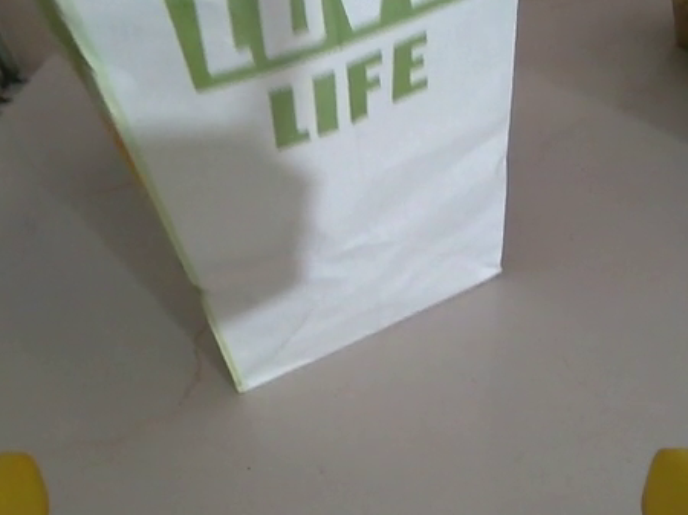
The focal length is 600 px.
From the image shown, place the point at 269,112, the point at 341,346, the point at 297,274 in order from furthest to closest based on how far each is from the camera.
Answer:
1. the point at 341,346
2. the point at 297,274
3. the point at 269,112

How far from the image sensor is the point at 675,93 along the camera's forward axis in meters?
0.308

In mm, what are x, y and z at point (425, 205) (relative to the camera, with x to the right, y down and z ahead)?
(25, -16, 187)

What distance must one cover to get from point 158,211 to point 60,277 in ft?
0.469

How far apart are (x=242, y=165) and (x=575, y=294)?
13.8cm

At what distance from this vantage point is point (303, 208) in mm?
164

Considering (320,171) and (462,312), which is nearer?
(320,171)

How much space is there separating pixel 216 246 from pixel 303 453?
0.244ft

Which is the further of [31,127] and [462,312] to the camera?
[31,127]

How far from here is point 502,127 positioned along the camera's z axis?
185 mm

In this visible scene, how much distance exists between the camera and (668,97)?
30.6 cm

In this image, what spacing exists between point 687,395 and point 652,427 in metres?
0.017

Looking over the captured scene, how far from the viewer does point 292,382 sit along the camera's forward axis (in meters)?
0.210

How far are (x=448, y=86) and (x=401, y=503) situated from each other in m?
0.119

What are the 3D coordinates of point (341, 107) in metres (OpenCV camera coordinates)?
(-0.001, -0.037, 0.150)

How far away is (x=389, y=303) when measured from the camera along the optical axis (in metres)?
0.210

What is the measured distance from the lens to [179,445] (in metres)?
0.198

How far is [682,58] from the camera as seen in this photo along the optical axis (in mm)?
331

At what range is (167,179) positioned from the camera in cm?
14.4

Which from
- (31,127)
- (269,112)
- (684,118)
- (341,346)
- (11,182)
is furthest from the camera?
(31,127)

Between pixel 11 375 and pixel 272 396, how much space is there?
0.106 meters

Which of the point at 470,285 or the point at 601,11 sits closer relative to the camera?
the point at 470,285

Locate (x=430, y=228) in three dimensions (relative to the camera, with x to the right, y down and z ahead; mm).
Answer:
(28, -9, 195)
